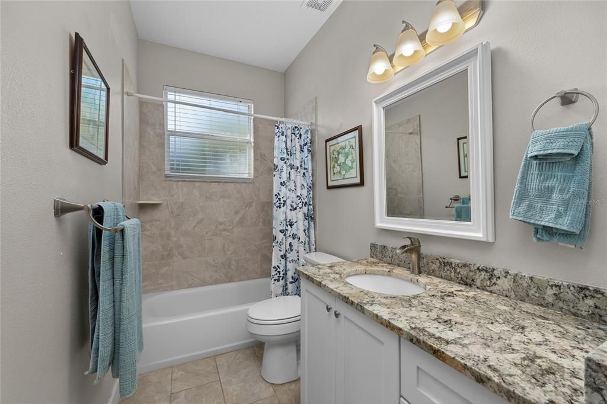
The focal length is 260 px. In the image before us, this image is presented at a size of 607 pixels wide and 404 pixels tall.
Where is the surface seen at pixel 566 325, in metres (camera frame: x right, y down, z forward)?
(0.75, 0.35, 0.73)

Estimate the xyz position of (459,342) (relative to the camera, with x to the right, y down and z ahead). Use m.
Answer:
(0.40, 0.36, 0.65)

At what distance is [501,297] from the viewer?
37.6 inches

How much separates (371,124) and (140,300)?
165cm

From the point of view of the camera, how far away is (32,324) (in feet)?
2.24

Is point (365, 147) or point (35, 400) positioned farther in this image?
point (365, 147)

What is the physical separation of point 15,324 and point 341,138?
1.85 meters

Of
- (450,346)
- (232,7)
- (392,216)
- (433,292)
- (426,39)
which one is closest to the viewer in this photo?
(450,346)

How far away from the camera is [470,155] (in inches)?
42.8

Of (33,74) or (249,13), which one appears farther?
(249,13)

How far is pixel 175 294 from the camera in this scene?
241 centimetres

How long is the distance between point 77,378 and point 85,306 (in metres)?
0.26

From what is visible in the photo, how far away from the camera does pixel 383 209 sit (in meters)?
1.56

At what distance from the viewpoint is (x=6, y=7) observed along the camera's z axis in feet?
1.89

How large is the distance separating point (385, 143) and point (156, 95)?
226 centimetres

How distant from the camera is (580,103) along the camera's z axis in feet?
2.62

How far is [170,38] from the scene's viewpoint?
242 centimetres

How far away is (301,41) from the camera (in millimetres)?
2453

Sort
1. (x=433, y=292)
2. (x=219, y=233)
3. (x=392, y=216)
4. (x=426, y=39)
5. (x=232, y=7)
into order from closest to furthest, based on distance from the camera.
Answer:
1. (x=433, y=292)
2. (x=426, y=39)
3. (x=392, y=216)
4. (x=232, y=7)
5. (x=219, y=233)

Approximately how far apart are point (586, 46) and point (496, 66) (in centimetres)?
26

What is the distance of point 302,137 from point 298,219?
2.49 ft

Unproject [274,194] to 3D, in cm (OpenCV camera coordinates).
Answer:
(-26, -7, 230)

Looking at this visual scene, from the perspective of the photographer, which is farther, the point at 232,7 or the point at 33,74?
the point at 232,7
